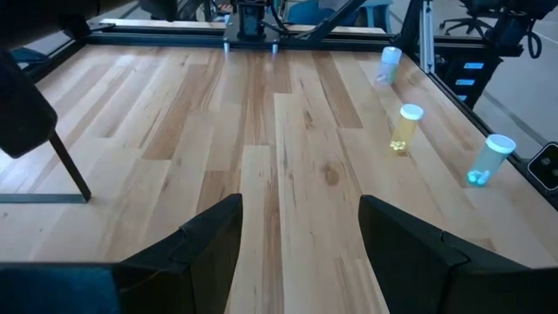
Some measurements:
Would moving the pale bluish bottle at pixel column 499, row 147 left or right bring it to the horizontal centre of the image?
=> left
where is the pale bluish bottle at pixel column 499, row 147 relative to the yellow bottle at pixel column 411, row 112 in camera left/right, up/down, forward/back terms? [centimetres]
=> right by 7.6, then down by 4.6, then back by 4.4
